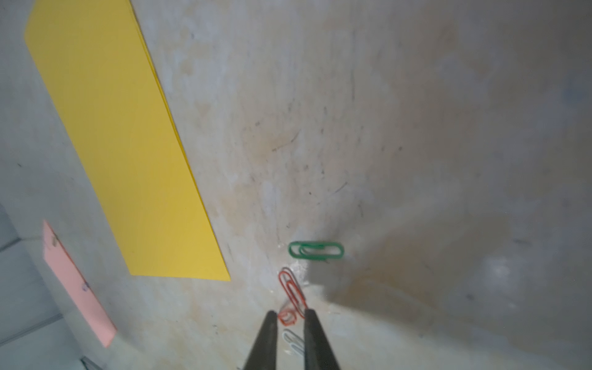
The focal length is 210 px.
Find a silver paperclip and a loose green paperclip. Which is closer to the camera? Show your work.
Silver paperclip: at (294, 344), depth ≈ 12.1 cm
Loose green paperclip: at (316, 250), depth ≈ 9.4 cm
Comparison: 9.4 < 12.1
Answer: loose green paperclip
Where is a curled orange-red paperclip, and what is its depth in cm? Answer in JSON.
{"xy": [286, 315], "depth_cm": 11.7}
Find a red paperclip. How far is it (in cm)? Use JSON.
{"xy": [292, 290], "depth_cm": 10.9}
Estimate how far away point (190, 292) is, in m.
0.164
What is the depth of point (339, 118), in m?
0.073
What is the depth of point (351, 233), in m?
0.084
